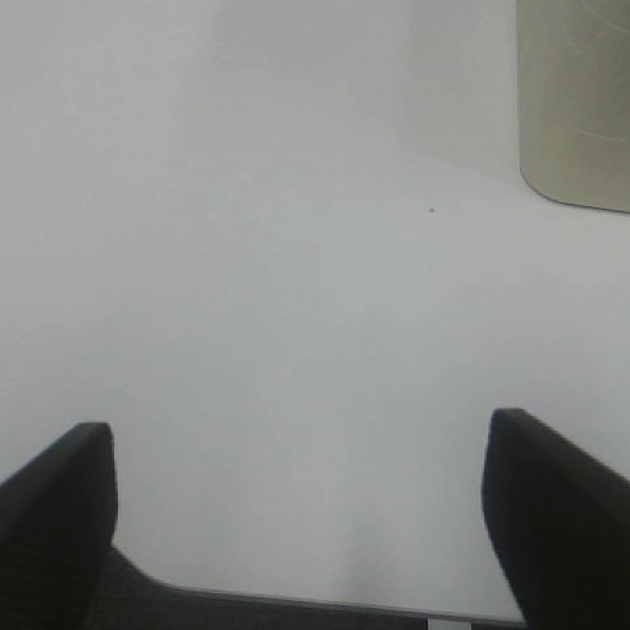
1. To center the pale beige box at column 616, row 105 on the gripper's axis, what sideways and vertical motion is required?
186 millimetres right and 38 millimetres up.
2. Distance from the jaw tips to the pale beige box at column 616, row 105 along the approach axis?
277 millimetres.
